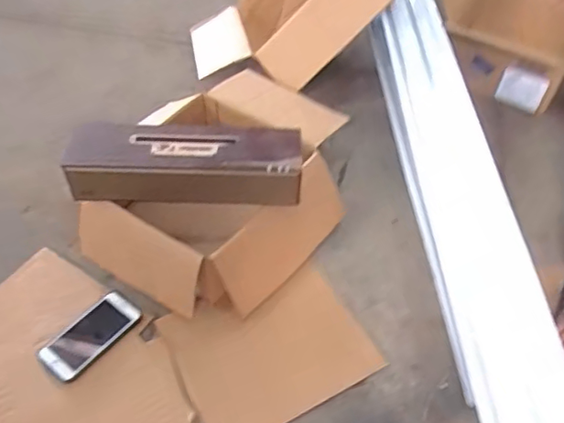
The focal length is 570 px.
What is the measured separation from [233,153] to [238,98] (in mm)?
248

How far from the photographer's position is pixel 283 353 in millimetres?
928

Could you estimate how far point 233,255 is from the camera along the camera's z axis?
969mm

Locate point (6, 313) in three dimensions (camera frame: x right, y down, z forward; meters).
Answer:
(-0.483, 0.179, 0.999)

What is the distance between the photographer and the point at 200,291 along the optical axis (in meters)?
0.981

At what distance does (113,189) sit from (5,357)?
0.326m

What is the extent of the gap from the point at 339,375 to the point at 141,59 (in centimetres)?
100.6

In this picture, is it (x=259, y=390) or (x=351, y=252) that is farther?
(x=351, y=252)

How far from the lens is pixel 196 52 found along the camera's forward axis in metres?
1.479

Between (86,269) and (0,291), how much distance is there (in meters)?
0.156

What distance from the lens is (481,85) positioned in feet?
4.615

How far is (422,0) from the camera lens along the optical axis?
4.230ft

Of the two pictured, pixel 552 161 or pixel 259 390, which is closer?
pixel 259 390

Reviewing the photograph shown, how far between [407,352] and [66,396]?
1.796ft

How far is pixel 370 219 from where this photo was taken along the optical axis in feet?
3.731

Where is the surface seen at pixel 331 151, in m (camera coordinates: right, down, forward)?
(0.109, -0.131, 1.240)

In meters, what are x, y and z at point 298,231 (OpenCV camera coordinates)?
(0.028, 0.034, 0.978)

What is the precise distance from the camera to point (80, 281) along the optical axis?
104.5 cm

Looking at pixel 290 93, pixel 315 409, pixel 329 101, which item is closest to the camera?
pixel 315 409

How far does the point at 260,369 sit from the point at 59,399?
0.315 meters

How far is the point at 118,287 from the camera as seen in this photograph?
3.373 feet

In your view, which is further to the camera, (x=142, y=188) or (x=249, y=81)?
(x=249, y=81)

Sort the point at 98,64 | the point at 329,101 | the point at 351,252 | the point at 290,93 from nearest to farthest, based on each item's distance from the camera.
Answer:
the point at 351,252 < the point at 290,93 < the point at 329,101 < the point at 98,64
